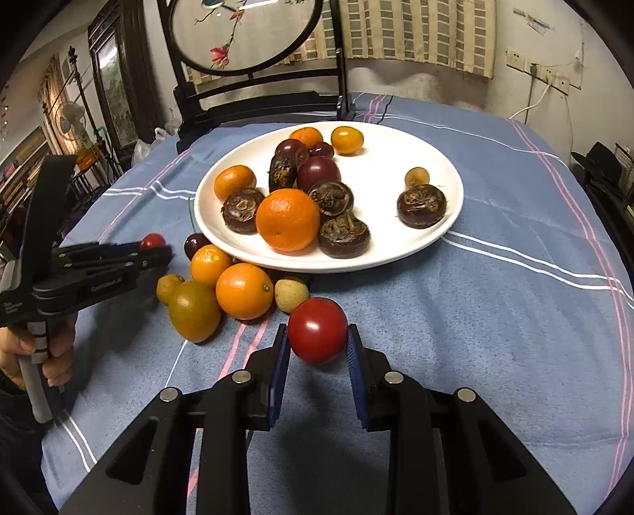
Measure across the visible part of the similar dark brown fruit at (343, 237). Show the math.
True size ~ 3.6 cm
Edge pixels: (321, 248), (367, 226)
Size in the image = sqrt((367 - 321)**2 + (248 - 226)**2) = 51 px
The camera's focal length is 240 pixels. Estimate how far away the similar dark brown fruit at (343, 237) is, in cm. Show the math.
Distance = focal length * true size / size in the image = 240 * 3.6 / 51 = 16.9 cm
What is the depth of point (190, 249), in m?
0.181
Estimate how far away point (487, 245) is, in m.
0.176
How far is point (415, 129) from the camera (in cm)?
33.9
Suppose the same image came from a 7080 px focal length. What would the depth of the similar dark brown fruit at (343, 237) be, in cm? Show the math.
Distance = focal length * true size / size in the image = 7080 * 3.6 / 51 = 499.8 cm
